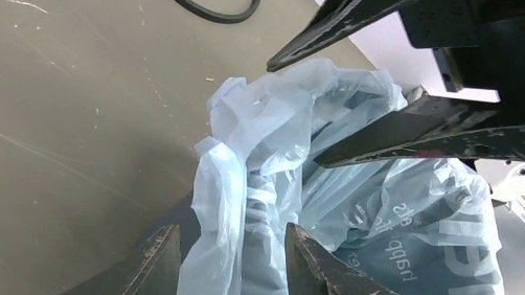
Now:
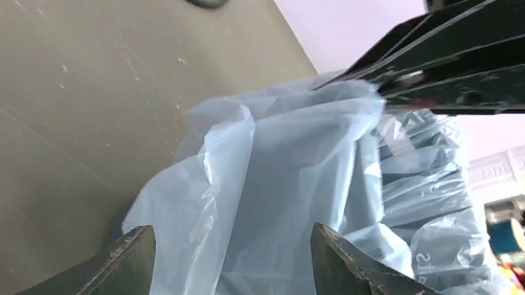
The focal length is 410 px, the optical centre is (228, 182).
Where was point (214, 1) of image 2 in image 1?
[241, 14]
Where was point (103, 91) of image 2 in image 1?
[133, 124]
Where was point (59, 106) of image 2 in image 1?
[94, 144]
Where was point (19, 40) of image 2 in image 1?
[57, 94]
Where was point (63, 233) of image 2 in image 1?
[104, 253]
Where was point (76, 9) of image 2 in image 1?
[104, 56]
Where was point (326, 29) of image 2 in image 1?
hidden
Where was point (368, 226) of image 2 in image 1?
moved
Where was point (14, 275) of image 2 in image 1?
[65, 291]
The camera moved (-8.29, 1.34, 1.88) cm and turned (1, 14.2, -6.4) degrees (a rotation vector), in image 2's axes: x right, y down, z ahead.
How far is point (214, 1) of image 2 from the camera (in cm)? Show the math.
Same point in image 1: (241, 14)
Lens distortion: small
Corrected for the turn = (241, 14) rotated by (-1, -14.2, 6.4) degrees = (157, 16)
Shift in x = 157 - 214 = -57 px
Pixels from centre = 157 - 228 = -71 px
Depth = (focal length · move right - pixels from centre · move ahead) / shift = (410 · (-8.29) - (-71) · 1.88) / (-57) = (-3398.9 - (-133.48)) / (-57) = -3265.42 / (-57) = 57.3 cm
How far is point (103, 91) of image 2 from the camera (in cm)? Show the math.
Same point in image 1: (133, 124)
Lens distortion: small
Corrected for the turn = (133, 124) rotated by (-1, -14.2, 6.4) degrees = (25, 109)
Shift in x = 25 - 103 = -78 px
Pixels from centre = 25 - 228 = -203 px
Depth = (focal length · move right - pixels from centre · move ahead) / shift = (410 · (-8.29) - (-203) · 1.88) / (-78) = (-3398.9 - (-381.64)) / (-78) = -3017.26 / (-78) = 38.7 cm
